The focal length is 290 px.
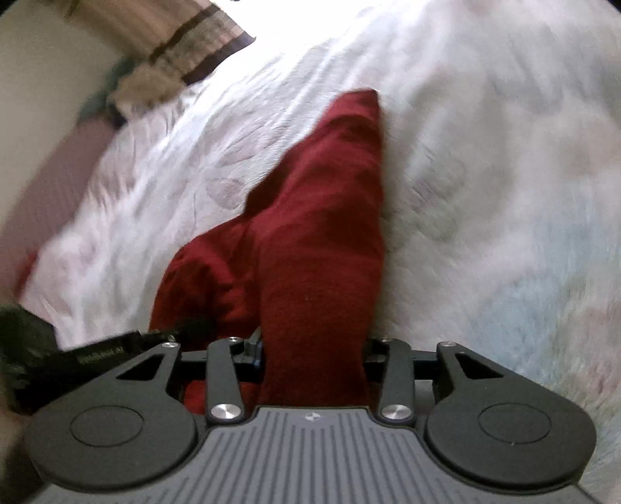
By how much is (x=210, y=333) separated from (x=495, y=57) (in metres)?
0.315

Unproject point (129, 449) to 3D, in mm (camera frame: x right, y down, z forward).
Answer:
(-35, 36, 38)

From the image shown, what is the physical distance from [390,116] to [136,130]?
4.427ft

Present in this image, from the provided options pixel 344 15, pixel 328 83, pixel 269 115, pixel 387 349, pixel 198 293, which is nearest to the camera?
pixel 387 349

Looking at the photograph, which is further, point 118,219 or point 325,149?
point 118,219

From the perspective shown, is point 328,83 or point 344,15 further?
point 344,15

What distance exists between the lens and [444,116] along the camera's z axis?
0.571 feet

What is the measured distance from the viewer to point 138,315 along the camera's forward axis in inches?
14.13

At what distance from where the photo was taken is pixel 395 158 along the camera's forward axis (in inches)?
7.28

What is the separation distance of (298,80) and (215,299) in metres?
0.384

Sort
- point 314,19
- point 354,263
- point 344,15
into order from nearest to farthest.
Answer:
point 354,263 → point 344,15 → point 314,19

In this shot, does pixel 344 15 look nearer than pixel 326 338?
No

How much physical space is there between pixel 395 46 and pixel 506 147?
0.797 feet

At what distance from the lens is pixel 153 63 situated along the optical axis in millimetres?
1348

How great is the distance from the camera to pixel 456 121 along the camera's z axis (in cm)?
16.7

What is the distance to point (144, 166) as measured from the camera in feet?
3.088

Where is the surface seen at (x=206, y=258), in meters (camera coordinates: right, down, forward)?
(-0.070, -0.001, 0.185)

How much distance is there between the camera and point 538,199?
0.115m

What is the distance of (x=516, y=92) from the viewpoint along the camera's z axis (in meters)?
0.146

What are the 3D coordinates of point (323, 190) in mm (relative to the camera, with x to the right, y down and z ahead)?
(5, -33, 136)

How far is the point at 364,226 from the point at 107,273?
0.670 meters

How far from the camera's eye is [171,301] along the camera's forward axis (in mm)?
179

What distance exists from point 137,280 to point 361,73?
44.4 cm
